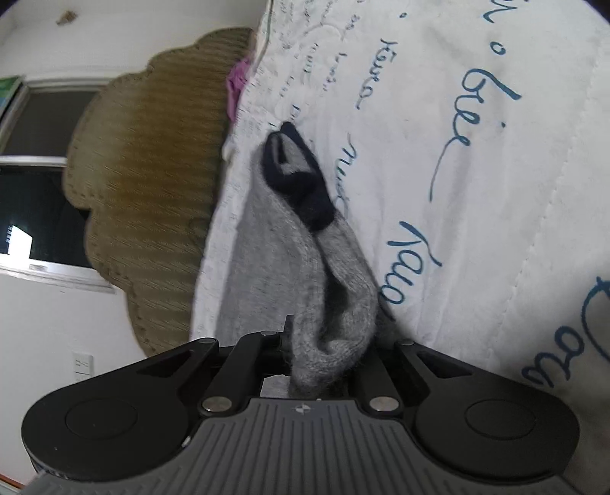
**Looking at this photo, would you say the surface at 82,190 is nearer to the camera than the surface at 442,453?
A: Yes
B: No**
B

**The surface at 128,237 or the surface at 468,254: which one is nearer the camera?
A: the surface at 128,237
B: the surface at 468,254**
B

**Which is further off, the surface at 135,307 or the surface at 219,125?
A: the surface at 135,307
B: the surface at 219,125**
B

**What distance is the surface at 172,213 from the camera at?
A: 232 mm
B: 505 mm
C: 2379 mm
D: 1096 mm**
D

